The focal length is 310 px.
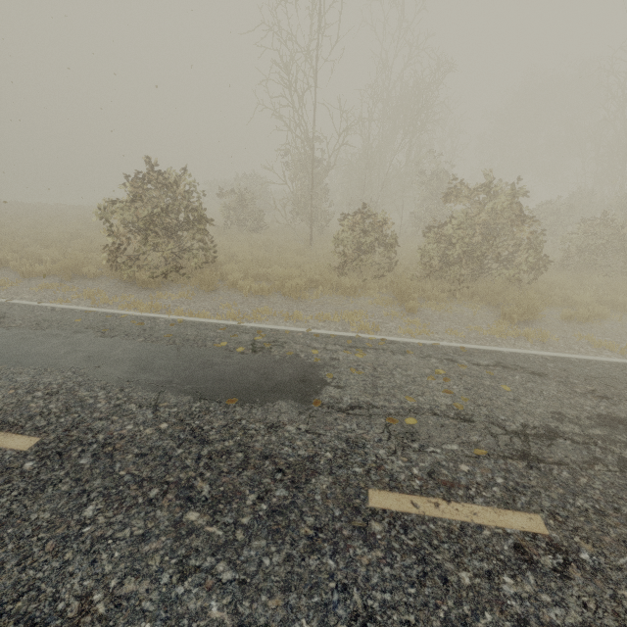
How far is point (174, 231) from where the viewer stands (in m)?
9.09

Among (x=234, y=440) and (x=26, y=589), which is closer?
(x=26, y=589)

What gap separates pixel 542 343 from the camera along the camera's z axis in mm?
6602

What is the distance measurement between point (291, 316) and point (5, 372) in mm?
4847

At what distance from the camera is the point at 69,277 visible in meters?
9.17

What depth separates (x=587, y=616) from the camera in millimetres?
2137

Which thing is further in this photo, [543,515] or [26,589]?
[543,515]

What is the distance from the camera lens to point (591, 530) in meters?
2.68

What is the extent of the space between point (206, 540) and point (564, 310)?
9159 mm

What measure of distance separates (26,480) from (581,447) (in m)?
5.75

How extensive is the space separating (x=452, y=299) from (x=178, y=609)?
888cm

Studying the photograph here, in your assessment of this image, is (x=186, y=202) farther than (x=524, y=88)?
No

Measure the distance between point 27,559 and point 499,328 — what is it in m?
7.79

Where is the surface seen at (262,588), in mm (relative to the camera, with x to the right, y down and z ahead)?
(-364, 1943, 2217)

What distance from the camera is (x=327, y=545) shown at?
2492 mm

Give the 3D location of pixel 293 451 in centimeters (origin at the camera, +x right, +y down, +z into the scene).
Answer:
(-21, 147, 335)

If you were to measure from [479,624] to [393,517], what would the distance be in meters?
0.81

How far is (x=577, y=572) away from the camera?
93.7 inches

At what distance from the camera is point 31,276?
30.7ft

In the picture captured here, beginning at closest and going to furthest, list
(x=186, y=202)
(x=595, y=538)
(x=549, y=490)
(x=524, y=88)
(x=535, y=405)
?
(x=595, y=538) < (x=549, y=490) < (x=535, y=405) < (x=186, y=202) < (x=524, y=88)

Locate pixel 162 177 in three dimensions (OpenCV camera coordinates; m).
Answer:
(-4.10, -3.67, 8.48)

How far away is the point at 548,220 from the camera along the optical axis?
15727 mm

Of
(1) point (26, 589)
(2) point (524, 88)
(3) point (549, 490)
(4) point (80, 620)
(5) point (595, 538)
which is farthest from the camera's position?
(2) point (524, 88)
